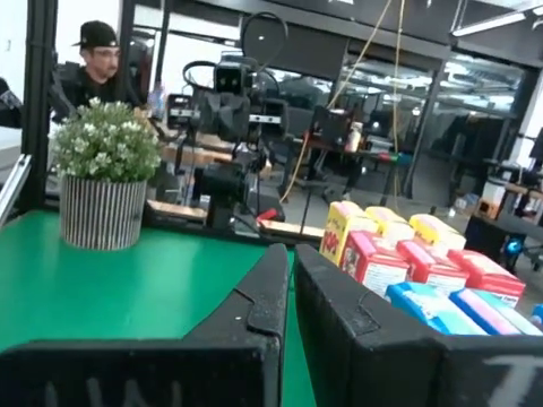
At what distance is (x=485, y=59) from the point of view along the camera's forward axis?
12.943 ft

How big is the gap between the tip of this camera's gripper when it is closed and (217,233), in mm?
659

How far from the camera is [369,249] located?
0.387 meters

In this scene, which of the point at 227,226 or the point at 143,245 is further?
the point at 227,226

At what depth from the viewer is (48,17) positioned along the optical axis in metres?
0.604

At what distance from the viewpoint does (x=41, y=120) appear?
0.648 metres

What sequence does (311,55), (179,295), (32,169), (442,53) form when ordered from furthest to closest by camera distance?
(442,53)
(311,55)
(32,169)
(179,295)

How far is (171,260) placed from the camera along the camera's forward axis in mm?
634

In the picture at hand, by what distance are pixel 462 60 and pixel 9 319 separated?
14.812 feet

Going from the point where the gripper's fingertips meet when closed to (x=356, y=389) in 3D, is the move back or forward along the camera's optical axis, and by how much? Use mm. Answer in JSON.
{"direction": "back", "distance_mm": 52}

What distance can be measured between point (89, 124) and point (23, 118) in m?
0.222

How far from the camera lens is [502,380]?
3.5cm

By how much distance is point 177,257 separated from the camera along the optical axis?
0.654 meters

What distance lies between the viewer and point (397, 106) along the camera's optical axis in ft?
12.397

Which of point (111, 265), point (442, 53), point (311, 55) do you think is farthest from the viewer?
point (442, 53)

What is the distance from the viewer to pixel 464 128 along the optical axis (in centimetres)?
395.7

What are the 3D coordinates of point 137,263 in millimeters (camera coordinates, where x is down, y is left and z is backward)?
(99, 221, -599)

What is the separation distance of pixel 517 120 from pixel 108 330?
4.853 meters

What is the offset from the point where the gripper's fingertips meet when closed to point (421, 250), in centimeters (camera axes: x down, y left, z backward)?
(3.5, -16.0, -30.7)

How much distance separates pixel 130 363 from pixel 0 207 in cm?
73.0

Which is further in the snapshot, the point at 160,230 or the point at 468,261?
the point at 160,230

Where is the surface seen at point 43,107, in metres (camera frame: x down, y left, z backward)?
(-0.171, 0.408, -0.642)

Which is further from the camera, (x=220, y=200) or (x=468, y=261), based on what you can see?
(x=220, y=200)

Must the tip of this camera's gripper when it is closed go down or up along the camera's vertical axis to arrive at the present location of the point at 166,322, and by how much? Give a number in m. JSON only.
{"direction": "down", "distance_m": 0.133}

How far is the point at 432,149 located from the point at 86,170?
4.035 m

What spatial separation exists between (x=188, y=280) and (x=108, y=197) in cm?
18.2

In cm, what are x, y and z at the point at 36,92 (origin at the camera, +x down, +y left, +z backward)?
(-19.7, 41.4, -63.2)
